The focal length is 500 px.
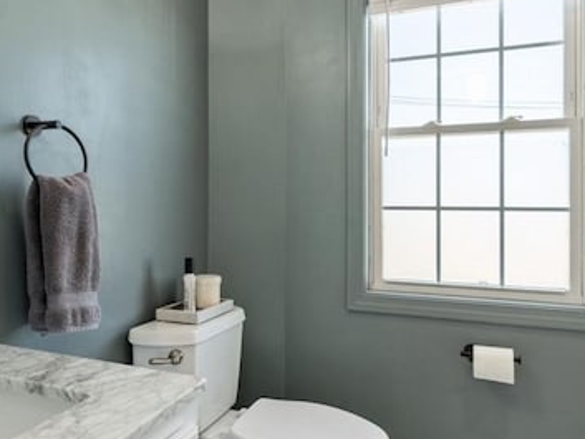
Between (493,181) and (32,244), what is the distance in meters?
1.58

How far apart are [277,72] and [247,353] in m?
1.19

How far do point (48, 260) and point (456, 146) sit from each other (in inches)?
58.9

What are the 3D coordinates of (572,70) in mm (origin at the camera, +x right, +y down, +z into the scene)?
(978, -527, 1811)

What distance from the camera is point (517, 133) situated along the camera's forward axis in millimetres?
1884

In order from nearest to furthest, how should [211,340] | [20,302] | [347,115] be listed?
[20,302] → [211,340] → [347,115]

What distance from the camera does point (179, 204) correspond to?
1.92m

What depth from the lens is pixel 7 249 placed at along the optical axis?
1.19 meters

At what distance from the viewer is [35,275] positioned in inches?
46.6

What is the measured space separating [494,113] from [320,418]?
4.14 feet

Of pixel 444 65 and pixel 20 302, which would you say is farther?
pixel 444 65

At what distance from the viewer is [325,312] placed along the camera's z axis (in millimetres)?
2062

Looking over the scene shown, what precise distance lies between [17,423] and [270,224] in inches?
51.3

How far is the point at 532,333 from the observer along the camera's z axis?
1.83 meters

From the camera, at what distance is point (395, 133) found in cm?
201

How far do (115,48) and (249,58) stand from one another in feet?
2.19

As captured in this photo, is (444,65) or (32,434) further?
(444,65)

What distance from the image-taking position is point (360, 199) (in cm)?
200

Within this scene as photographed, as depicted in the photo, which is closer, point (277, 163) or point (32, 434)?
point (32, 434)

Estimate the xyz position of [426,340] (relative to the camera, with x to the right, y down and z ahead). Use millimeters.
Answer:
(503, 456, 1942)

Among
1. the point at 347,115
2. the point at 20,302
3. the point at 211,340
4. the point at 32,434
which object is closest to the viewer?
the point at 32,434

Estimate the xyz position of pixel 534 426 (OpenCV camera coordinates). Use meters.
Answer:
(0.85, 0.73, 1.84)

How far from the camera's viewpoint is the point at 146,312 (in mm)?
1720
